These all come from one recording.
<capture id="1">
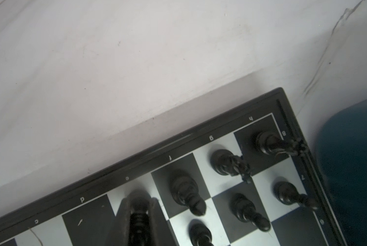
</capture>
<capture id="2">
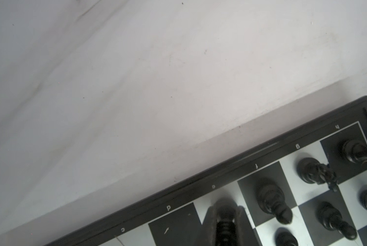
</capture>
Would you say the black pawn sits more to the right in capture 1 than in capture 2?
No
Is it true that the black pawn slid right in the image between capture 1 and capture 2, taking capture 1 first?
Yes
